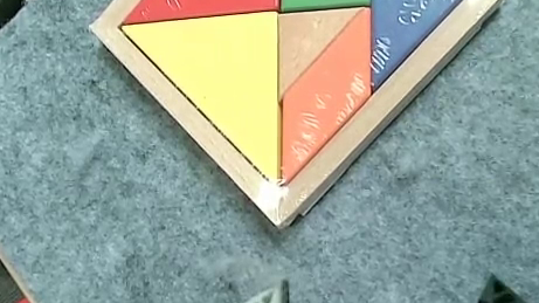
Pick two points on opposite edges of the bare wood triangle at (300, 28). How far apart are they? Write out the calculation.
Physical size ≈ 2.3 cm
Endpoints: (286, 13), (321, 51)
Size in the image = √((321 - 286)² + (51 - 13)²) = 52 px
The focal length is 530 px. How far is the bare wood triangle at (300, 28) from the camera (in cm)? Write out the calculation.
Distance from the camera = focal length × physical size / size in the image = 530 × 2.3 / 52 = 23.4 cm
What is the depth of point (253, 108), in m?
0.23
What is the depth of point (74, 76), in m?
0.26
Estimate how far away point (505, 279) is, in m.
0.21
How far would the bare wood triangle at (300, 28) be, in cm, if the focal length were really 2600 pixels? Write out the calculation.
Distance from the camera = focal length × physical size / size in the image = 2600 × 2.3 / 52 = 115.0 cm
